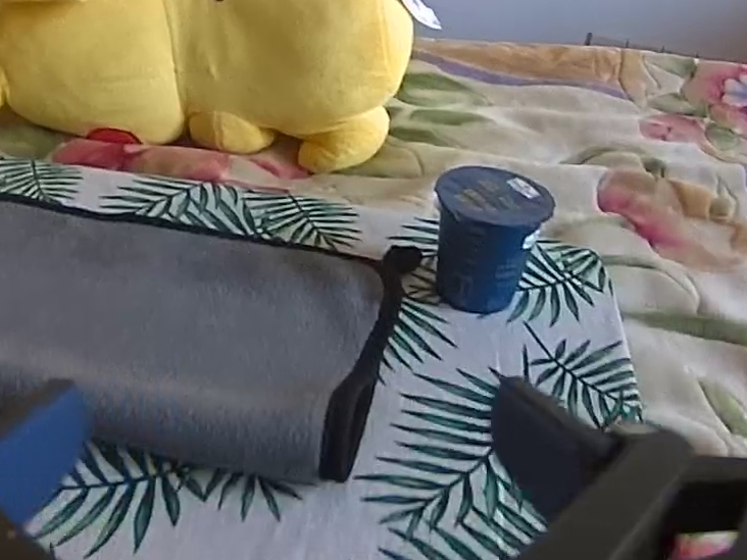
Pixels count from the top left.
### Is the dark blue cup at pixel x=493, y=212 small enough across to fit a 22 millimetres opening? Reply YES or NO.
NO

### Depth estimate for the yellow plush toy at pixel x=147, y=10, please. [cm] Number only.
59.3

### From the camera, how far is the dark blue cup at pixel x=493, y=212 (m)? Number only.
0.394

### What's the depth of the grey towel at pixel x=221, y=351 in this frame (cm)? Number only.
36.0

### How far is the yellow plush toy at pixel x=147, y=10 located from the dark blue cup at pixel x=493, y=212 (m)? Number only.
0.342

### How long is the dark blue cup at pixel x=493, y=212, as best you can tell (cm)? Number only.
8.1

